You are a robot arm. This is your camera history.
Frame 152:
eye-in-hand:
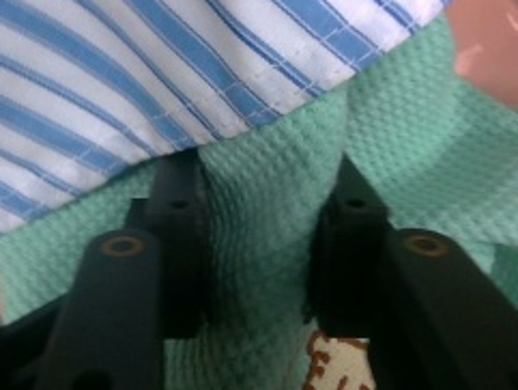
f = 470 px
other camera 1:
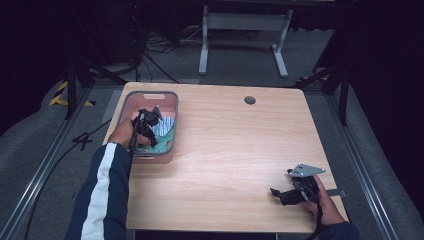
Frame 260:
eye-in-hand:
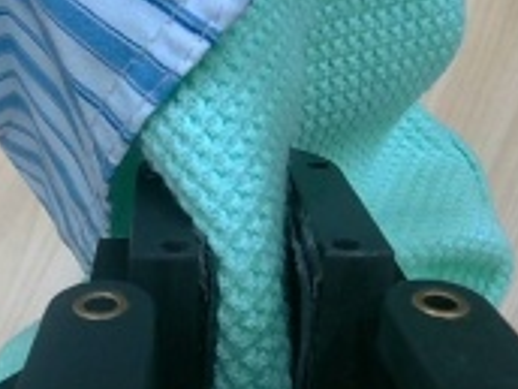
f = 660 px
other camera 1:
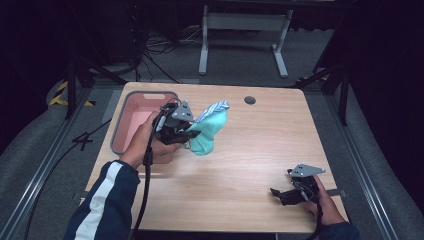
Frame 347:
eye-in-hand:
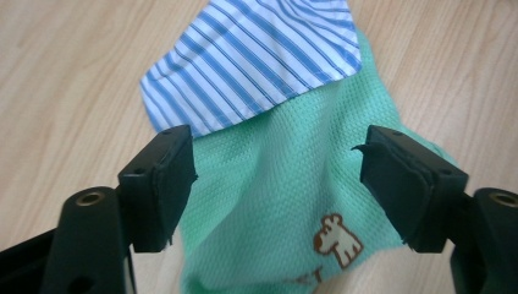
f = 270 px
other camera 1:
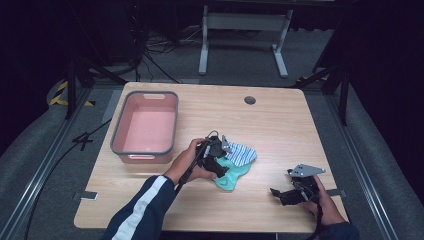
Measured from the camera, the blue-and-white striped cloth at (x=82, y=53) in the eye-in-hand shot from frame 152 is 8.5cm away.
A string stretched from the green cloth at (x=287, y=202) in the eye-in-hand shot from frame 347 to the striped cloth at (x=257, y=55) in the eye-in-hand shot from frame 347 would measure 7.5cm.
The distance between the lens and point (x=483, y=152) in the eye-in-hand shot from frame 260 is 32.1cm.
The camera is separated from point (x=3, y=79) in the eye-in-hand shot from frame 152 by 8.5cm.
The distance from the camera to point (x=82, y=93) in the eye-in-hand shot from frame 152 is 8.8cm.
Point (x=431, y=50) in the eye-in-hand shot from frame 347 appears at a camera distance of 15.9cm.
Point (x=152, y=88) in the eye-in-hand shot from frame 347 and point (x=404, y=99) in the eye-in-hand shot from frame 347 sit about 14.9cm from each other.
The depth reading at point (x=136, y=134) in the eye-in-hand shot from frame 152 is 9.1cm.
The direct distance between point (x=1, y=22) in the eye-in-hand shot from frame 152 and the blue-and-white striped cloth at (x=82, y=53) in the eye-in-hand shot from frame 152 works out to 1.6cm.
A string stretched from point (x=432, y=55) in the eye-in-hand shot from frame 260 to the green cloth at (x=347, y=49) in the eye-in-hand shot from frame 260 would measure 1.8cm.
